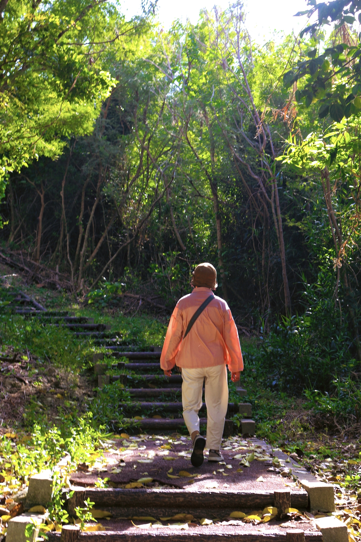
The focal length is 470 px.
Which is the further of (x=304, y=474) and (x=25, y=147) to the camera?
(x=25, y=147)

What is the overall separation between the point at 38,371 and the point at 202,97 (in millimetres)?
8202

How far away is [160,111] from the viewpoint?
46.5 ft

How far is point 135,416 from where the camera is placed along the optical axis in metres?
6.00

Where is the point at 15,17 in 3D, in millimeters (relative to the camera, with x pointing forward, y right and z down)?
(7352, -2594, -3976)

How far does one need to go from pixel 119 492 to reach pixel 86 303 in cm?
1009

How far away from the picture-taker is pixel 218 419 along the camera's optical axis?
13.8 ft

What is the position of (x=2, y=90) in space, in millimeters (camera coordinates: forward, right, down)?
(7410, -2815, -2852)

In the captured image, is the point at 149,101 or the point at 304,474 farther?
the point at 149,101

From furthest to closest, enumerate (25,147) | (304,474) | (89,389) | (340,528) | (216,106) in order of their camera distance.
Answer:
1. (216,106)
2. (25,147)
3. (89,389)
4. (304,474)
5. (340,528)

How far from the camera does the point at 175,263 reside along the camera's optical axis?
13078mm

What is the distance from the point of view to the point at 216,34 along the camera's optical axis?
428 inches

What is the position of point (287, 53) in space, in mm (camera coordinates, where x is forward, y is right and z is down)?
(10391, 2370, -4824)

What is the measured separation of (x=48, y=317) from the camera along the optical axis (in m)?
10.1

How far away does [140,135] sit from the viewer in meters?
14.9

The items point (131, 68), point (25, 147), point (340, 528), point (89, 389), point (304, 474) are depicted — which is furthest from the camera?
point (131, 68)

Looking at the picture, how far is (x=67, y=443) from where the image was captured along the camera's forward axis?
163 inches

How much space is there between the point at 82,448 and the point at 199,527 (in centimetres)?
154

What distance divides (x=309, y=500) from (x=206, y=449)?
5.14 feet

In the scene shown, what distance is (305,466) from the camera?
4531 millimetres

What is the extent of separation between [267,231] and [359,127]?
510 centimetres

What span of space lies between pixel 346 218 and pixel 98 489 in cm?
550

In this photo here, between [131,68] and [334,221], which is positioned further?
[131,68]
